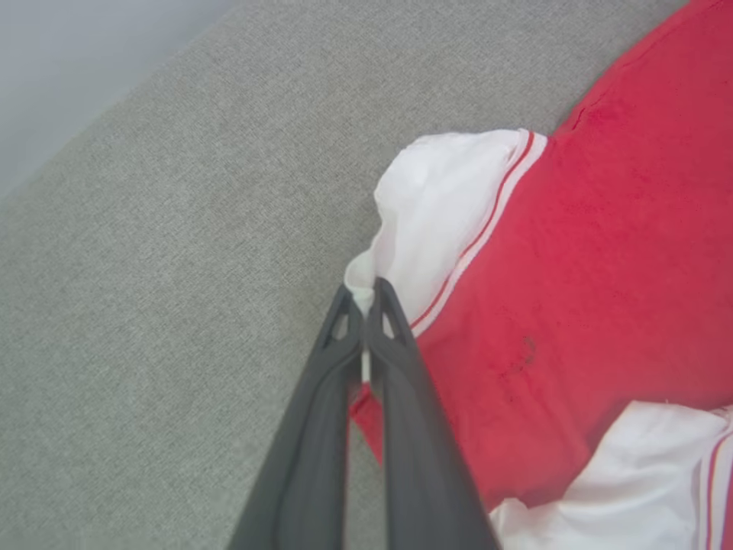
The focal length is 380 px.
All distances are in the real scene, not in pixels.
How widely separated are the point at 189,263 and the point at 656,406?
0.269 meters

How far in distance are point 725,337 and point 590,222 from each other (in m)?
0.099

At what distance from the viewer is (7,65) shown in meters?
0.326

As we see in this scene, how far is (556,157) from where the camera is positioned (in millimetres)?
218

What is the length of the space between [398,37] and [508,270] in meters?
0.173

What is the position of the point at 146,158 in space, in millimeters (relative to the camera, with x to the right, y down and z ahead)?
(-144, -77, 246)

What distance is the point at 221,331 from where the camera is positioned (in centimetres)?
21.7

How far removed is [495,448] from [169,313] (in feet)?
0.649

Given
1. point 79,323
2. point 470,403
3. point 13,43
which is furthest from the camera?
point 13,43

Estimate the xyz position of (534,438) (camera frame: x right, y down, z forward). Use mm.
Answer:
(91, 89, 200)

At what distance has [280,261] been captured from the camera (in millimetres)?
221

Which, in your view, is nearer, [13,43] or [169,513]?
[169,513]

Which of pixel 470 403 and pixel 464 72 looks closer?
pixel 470 403

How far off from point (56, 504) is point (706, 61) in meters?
0.485

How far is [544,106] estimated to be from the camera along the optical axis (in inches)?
8.96

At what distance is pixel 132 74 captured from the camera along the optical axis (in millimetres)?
408

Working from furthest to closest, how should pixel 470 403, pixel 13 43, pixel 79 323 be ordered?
pixel 13 43 → pixel 79 323 → pixel 470 403

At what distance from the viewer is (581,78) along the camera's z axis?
9.05 inches

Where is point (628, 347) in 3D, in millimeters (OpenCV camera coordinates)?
(146, 41, 201)

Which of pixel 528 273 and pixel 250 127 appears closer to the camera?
pixel 528 273

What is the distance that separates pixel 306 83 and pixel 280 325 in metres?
0.159

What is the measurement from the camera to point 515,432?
0.655ft

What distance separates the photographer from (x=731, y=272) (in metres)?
0.206
